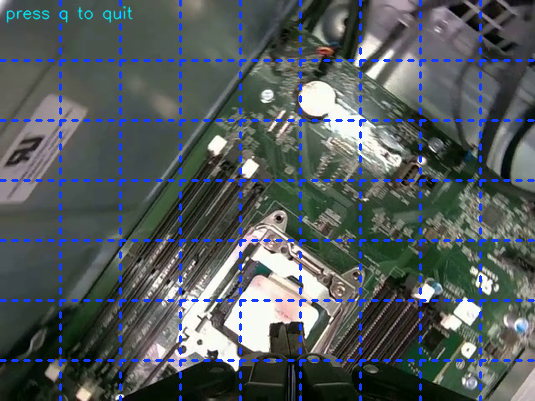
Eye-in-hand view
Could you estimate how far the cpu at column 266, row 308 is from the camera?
18.5 cm
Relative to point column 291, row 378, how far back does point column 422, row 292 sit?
6.8 cm
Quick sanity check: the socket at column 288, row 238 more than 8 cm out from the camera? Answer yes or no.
Yes
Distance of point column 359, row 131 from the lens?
19.2 cm
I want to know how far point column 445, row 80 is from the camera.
20.5 cm
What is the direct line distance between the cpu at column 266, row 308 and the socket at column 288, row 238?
4.1 cm
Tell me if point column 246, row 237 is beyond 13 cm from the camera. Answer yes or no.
Yes
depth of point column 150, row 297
19.0 cm
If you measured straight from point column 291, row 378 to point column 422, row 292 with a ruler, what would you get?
10.2 cm
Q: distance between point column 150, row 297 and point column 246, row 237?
6.5 cm
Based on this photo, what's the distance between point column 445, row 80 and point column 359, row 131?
7.0 cm
